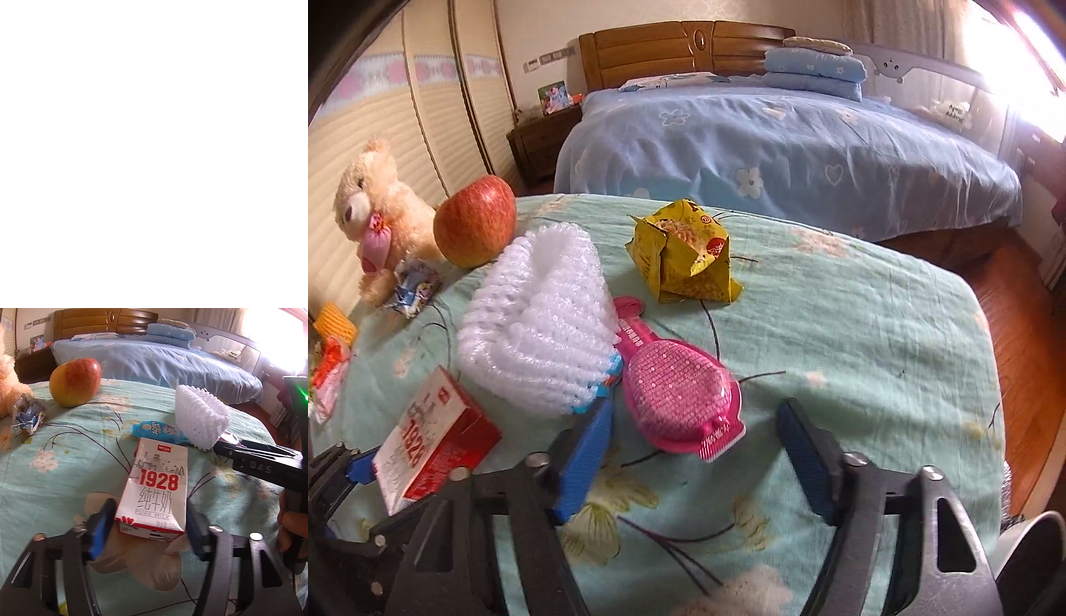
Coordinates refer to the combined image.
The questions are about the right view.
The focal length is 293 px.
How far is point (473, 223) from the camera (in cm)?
18.5
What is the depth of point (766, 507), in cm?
9.3
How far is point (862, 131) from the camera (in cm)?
35.2
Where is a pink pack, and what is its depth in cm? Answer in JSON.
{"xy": [682, 398], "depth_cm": 11.1}
